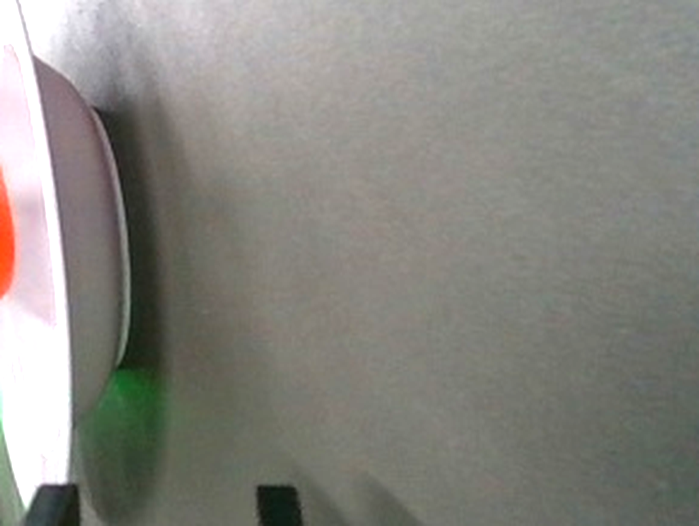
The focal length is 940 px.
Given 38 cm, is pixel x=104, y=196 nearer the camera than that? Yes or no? Yes.
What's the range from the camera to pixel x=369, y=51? Depth: 16.4 cm.
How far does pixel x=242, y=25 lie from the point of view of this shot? Somewhere near 21.0 cm.
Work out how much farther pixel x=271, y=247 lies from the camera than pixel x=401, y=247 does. Pixel x=271, y=247 sits 4.8 cm further back.
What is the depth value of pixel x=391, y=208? Roughly 16.3 cm.
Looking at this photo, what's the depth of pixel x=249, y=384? The camera is 23.0 cm from pixel x=249, y=384.
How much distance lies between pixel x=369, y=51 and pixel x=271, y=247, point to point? Looks like 6.0 cm.
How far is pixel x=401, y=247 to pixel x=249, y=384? Straight line: 8.3 cm.
